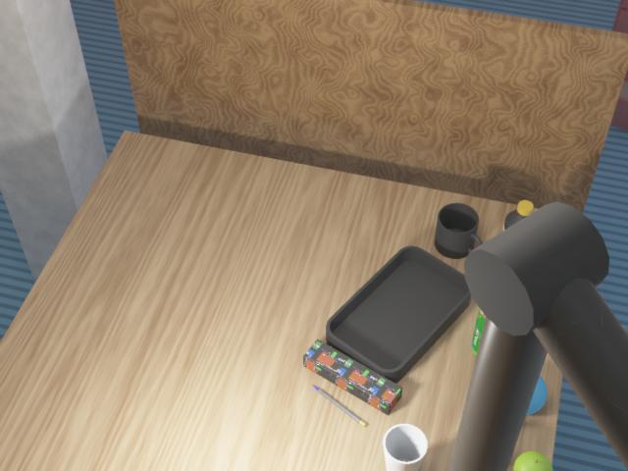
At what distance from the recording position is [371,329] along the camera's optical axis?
187.3 centimetres

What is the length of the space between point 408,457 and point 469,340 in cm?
29.0

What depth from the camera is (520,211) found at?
1873 millimetres

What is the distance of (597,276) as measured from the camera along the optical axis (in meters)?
1.005

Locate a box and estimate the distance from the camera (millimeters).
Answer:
(352, 377), 1762 millimeters

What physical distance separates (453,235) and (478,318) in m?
0.234

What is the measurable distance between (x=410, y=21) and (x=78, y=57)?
1017 mm

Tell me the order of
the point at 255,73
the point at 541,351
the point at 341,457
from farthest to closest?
the point at 255,73, the point at 341,457, the point at 541,351

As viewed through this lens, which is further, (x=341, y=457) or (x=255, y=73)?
(x=255, y=73)

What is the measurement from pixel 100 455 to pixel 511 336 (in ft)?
3.033

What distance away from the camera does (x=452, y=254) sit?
1.981 metres

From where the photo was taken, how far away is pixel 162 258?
1.999 meters

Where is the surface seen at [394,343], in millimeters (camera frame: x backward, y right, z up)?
(-1850, 158, -211)

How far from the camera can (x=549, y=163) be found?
2096 millimetres

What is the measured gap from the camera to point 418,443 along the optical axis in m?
1.635

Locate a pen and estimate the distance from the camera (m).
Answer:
(340, 406), 1.755 m

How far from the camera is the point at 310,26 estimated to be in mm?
1994

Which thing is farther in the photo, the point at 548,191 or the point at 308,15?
the point at 548,191

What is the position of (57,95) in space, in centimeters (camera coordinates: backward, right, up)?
(-244.5, -66.1, 36.0)
